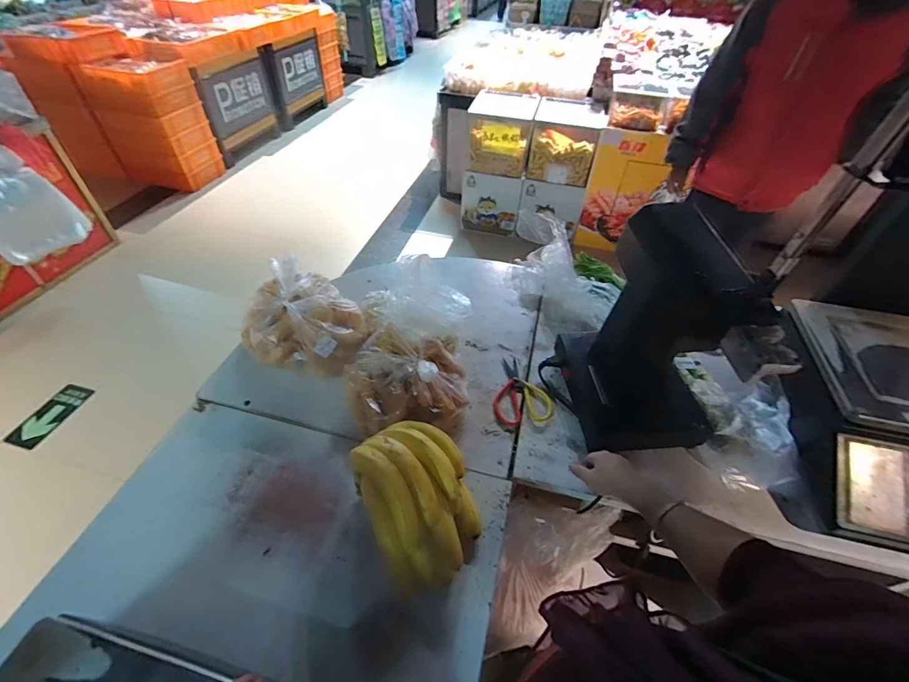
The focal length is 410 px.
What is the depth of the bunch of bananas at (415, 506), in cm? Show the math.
Edges: (391, 425), (449, 582)
Real size across the line of sight: about 26.3 cm
Size in pixels = sqrt((449 - 391)^2 + (582 - 425)^2) = 167 px
Depth = focal length * real size / size in pixels = 410 * 26.3 / 167 = 64.6 cm
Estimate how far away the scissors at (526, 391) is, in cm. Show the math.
Edges: (513, 357), (513, 430)
Real size across the line of sight: about 15.6 cm
Size in pixels = 430 - 357 = 73 px
Depth = focal length * real size / size in pixels = 410 * 15.6 / 73 = 87.6 cm
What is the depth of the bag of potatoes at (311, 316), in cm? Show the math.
Edges: (252, 298), (358, 350)
Real size across the line of sight: about 25.2 cm
Size in pixels = sqrt((358 - 252)^2 + (350 - 298)^2) = 118 px
Depth = focal length * real size / size in pixels = 410 * 25.2 / 118 = 87.6 cm
